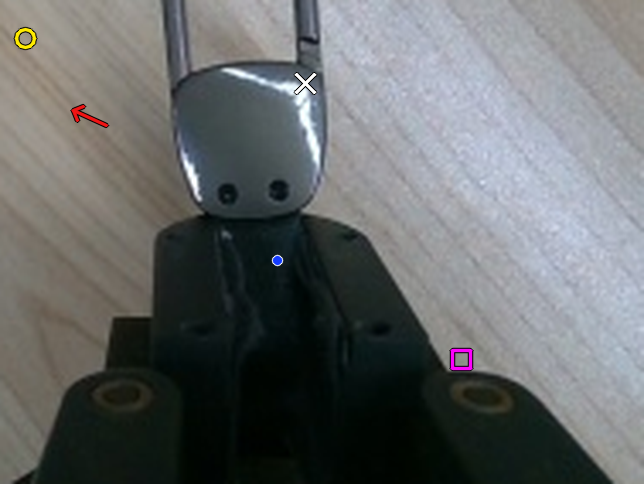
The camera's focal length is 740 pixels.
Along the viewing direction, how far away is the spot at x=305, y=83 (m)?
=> Approximately 0.088 m.
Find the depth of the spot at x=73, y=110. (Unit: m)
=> Approximately 0.129 m.
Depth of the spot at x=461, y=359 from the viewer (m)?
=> Approximately 0.142 m.
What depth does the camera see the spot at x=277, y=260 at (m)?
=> Approximately 0.095 m.
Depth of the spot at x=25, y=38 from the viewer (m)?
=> Approximately 0.127 m.
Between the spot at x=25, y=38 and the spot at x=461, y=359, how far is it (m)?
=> Approximately 0.099 m.
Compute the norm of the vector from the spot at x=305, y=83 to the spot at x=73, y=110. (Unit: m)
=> Approximately 0.059 m.
